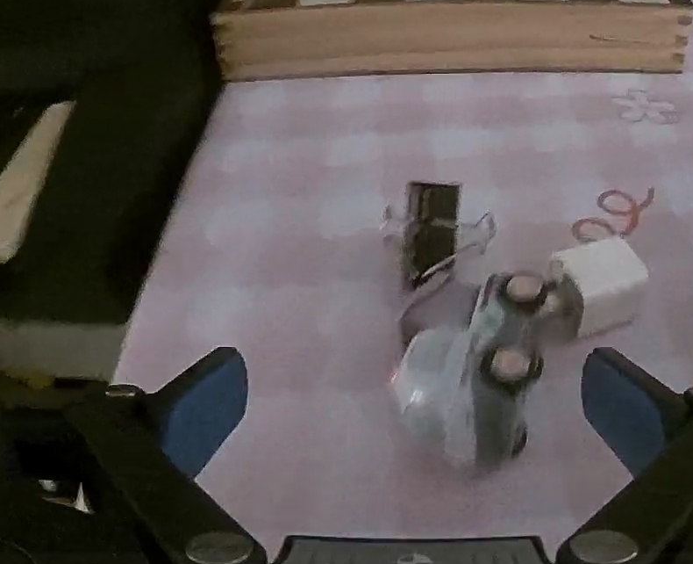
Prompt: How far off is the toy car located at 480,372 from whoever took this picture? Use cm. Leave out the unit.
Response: 18

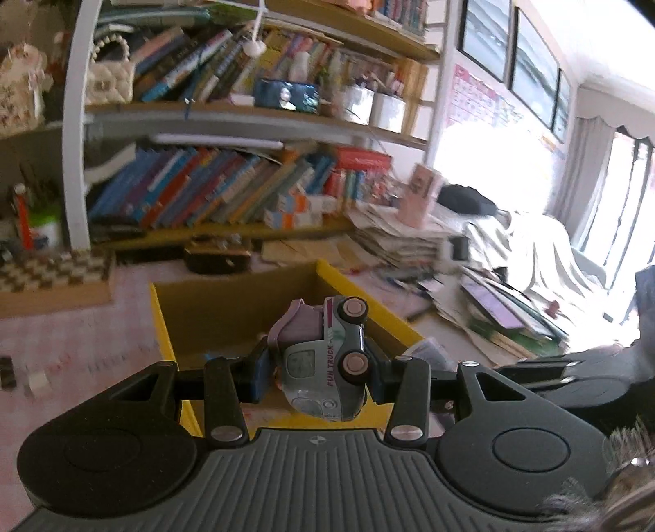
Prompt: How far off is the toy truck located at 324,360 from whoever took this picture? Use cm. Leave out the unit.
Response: 12

